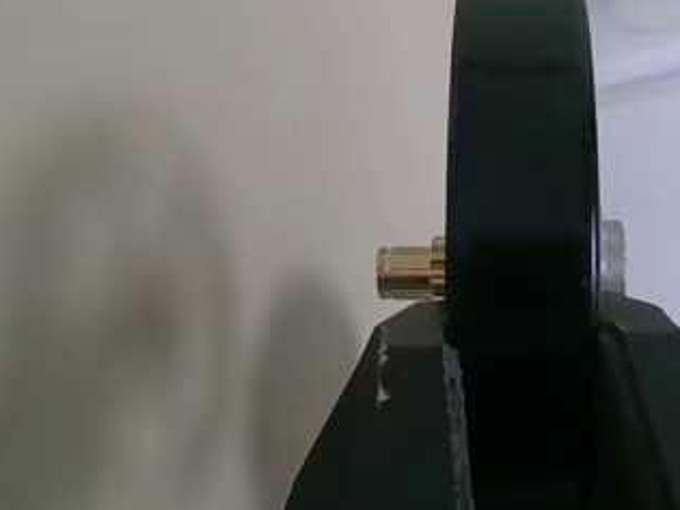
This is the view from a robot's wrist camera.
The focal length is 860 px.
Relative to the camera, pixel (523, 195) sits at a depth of 8.0 centimeters.
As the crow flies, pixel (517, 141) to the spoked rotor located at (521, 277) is 1.3 centimeters.
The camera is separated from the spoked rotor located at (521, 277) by 7.9 centimeters.
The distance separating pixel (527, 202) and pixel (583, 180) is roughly 0.6 centimeters.
